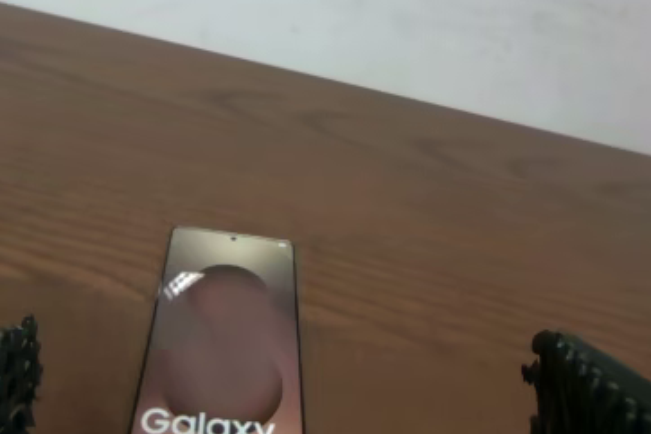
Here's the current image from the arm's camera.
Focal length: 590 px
The off-center distance of the phone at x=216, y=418 from the gripper centerline is 3.6 centimeters to the left.
The forward offset of the phone from the gripper's fingertips along the gripper's axis is 10.8 centimeters.
To point right at the phone, the image-frame shift for the gripper is down.
